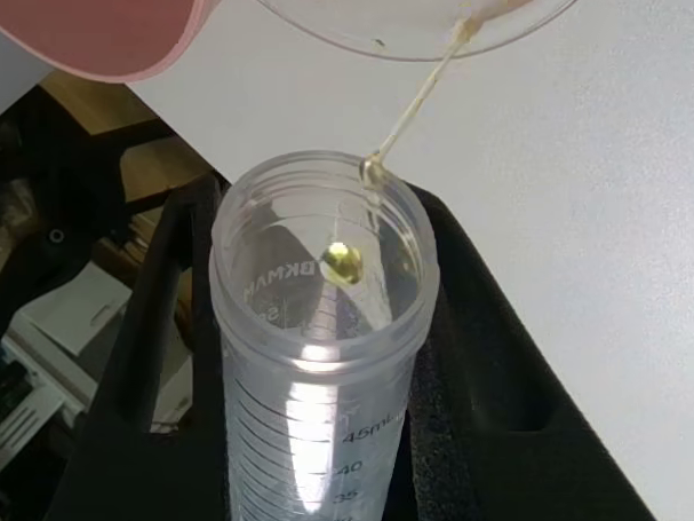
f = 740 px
Using depth, how far is point (536, 159) from point (122, 33)?
Answer:
About 0.149m, straight-line.
Checking: how far is point (161, 162) from my camera right now?
Answer:
Approximately 1.932m.
camera to point (536, 159) distance pls
Answer:
The camera is 0.269m from point (536, 159).
I need to know which of point (437, 91) and point (44, 331) is farther from the camera.
Answer:
Probably point (44, 331).
What's the as-the-crow-flies distance from point (687, 309) to point (44, 331)?
Answer:
2.495m or so.
In this picture, how far from the camera is point (122, 33)?
Answer:
Point (122, 33) sits about 0.235m away.
